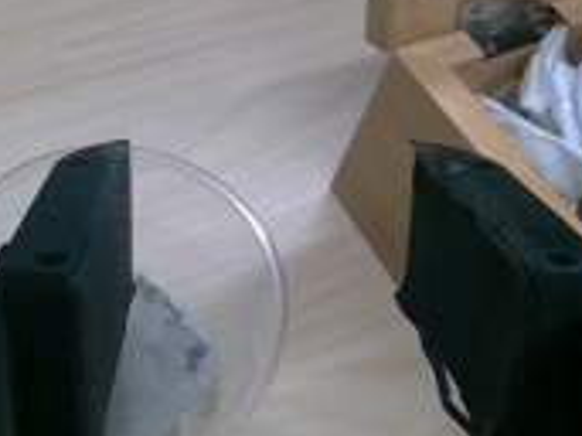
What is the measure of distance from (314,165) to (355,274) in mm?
49

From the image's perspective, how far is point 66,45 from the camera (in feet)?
0.982

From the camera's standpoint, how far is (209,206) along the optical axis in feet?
0.541

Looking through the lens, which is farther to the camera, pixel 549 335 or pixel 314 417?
pixel 314 417

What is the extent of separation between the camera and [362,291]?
0.267 metres

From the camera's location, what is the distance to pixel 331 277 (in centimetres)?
26.7

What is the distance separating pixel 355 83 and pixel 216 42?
0.208ft

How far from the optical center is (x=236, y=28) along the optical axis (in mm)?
326

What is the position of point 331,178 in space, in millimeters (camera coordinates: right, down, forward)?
(15, -16, 290)

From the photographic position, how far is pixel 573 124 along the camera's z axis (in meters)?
0.227

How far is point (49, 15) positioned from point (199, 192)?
0.184 metres

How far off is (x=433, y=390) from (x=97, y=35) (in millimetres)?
194

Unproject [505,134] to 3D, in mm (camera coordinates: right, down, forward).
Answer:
(60, -24, 217)

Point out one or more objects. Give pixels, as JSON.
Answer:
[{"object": "tea bag", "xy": [161, 355]}, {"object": "clear plastic cup", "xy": [239, 253]}]

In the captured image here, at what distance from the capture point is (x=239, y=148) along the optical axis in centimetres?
28.9

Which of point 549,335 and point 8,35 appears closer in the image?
point 549,335

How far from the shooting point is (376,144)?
25.3cm
